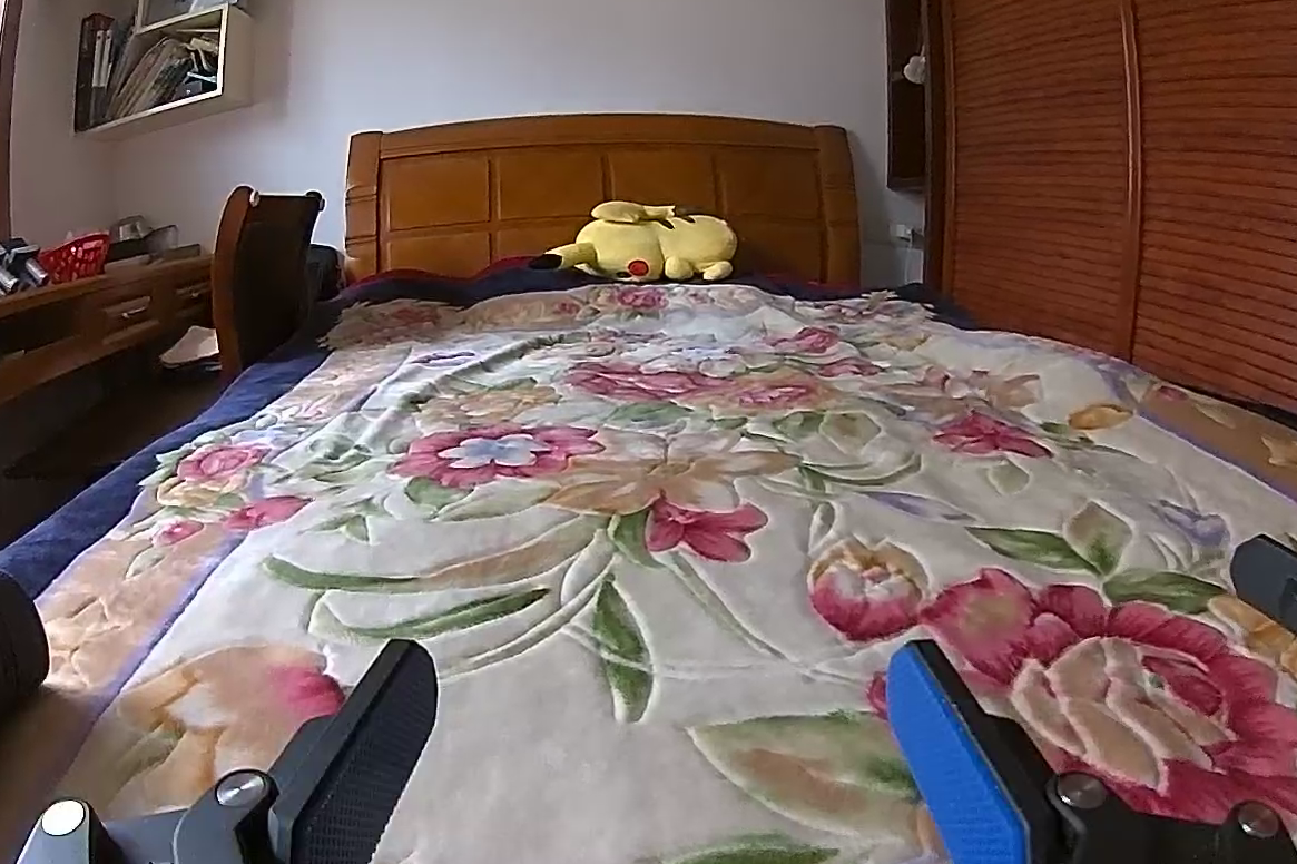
The distance separating the slatted wooden wardrobe at (x=1119, y=5) and the wooden headboard at (x=451, y=196) is roughly 1.59 m.
From the camera's viewpoint, the farther of the slatted wooden wardrobe at (x=1119, y=5) and the wooden headboard at (x=451, y=196) is the wooden headboard.
The estimate for the length of the yellow plush toy at (x=630, y=241) is 0.37 m.
